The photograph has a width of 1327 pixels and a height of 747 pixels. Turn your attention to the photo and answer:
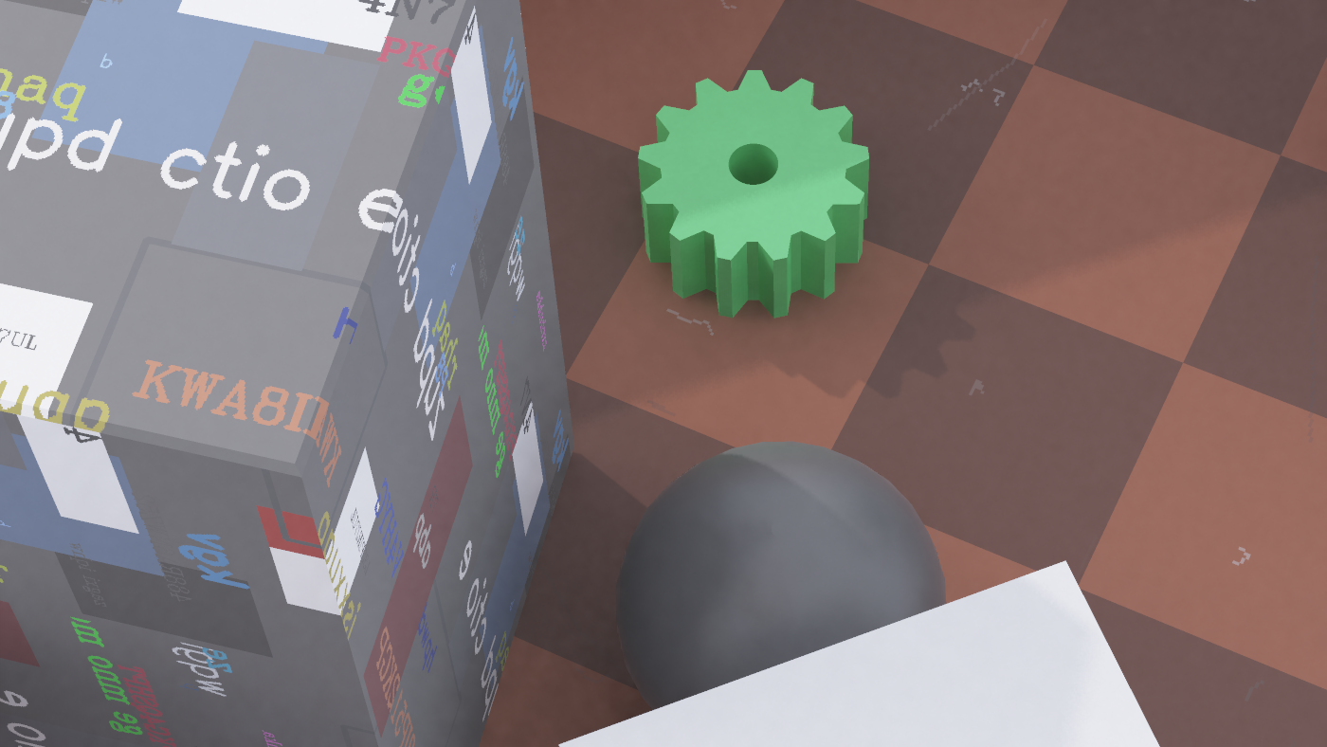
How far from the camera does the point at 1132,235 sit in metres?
0.419

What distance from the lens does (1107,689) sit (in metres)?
0.322

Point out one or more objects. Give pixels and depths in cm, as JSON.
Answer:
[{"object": "ball", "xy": [766, 567], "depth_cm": 35.1}]

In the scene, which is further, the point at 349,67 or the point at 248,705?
the point at 248,705

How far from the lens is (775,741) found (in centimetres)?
32.0

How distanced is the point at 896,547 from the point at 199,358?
4.09 inches

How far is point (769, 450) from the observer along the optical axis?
36.4 cm

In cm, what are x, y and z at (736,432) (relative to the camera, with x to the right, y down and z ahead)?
(1.0, 0.8, 40.6)

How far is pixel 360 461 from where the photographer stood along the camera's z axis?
0.975ft

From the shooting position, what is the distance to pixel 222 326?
0.935 ft

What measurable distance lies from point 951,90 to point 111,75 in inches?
6.41

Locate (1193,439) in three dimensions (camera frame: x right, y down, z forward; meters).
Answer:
(0.069, 0.009, 0.403)

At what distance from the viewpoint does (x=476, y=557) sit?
1.176 feet

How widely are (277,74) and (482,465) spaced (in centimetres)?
6.8

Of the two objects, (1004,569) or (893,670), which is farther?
(1004,569)

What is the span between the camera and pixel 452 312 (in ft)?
1.055

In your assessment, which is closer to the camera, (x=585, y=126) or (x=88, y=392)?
(x=88, y=392)

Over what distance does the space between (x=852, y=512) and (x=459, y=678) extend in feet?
0.166
